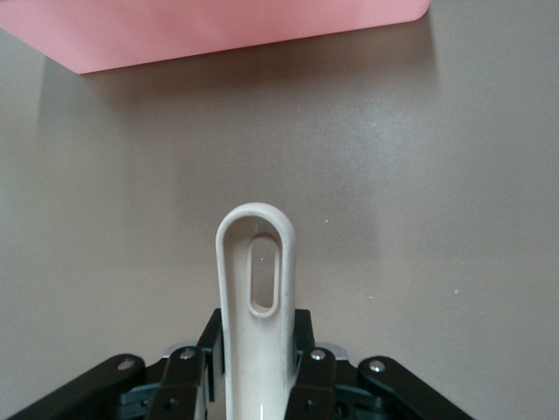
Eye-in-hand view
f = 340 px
**Say how far the surface at (507,22) is from the surface at (297,314). Measure in mm. Digits only.**
248

**Calculate the distance from the surface at (526,381) to the surface at (389,227). Measure in mm. Digits only.**
118

**What depth does the camera see the surface at (360,262) at? Measure in mm. Digits only.**
226

**is the surface at (66,17) further away than 390 millimetres from cam**
nope

**distance from camera to the surface at (507,22)? Measure in mm. Digits only.**
235

**Looking at this photo, what's the depth of the surface at (389,227)? Measure in mm. Digits only.**
226

**The surface at (297,314) is how far from the camera? Measure in mm. Digits only.**
153

